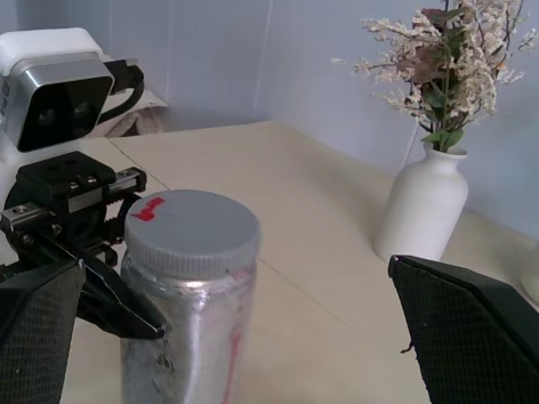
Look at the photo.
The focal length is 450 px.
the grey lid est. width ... 6 cm
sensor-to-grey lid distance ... 19 cm
